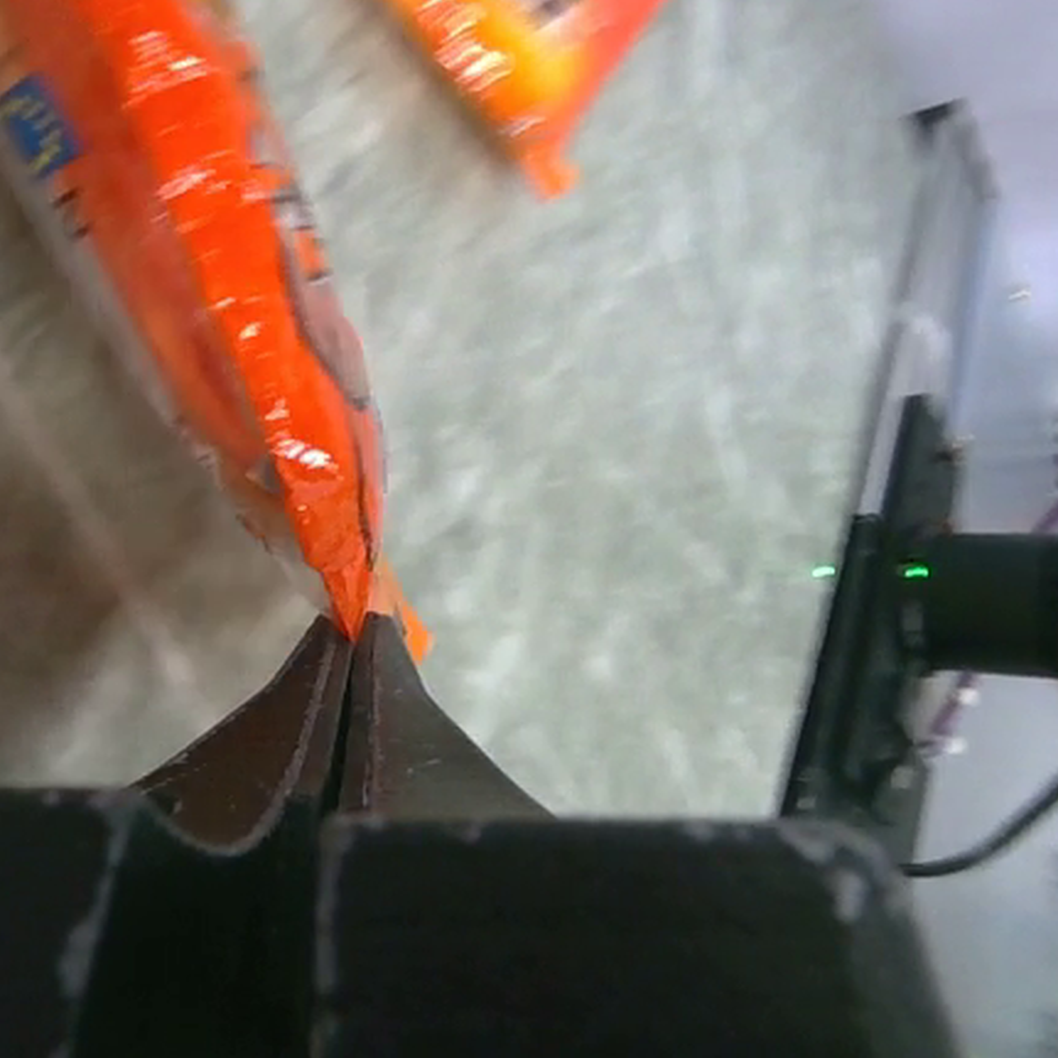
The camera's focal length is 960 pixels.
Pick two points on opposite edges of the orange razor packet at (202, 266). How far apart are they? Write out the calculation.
Real span ≈ 3.6 cm
Edges: (96, 316), (310, 217)
Apparent span = √((310 − 96)² + (316 − 217)²) = 236 px
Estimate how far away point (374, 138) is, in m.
0.23
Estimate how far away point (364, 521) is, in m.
0.13
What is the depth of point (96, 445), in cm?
17.6
